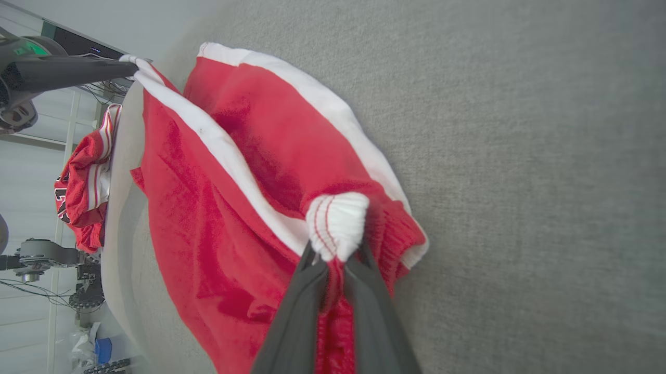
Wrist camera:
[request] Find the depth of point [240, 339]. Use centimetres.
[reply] 14.8 centimetres
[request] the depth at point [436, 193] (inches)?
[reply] 4.3 inches
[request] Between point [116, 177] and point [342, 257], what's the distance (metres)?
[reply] 0.524 metres
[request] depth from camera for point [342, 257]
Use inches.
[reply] 3.1 inches
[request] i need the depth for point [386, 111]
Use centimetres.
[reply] 13.0 centimetres
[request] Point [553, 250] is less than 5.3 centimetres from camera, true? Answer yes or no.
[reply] no
